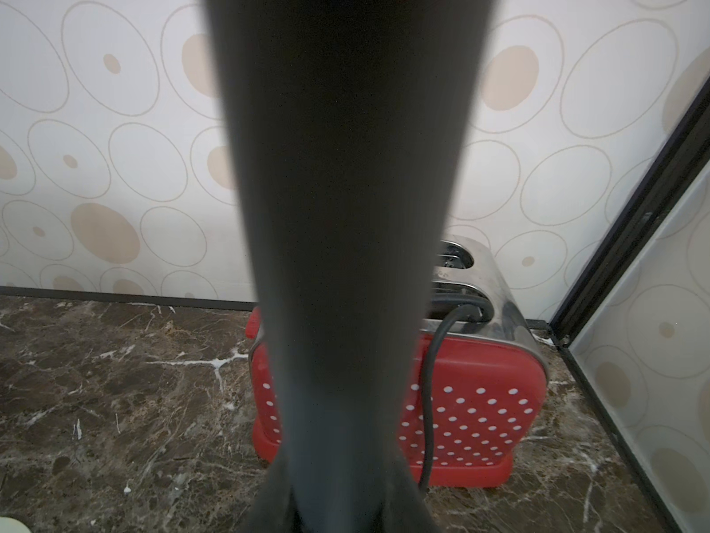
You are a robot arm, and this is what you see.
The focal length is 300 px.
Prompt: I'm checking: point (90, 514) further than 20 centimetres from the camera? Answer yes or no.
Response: Yes.

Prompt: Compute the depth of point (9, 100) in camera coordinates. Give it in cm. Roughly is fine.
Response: Approx. 34 centimetres.

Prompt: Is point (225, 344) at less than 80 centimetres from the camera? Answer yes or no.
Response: Yes.

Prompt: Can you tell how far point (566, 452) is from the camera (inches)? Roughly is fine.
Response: Approx. 14 inches.

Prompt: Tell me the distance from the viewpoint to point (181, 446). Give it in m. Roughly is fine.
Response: Approx. 0.33 metres.

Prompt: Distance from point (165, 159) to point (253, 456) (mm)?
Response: Approx. 369 millimetres.

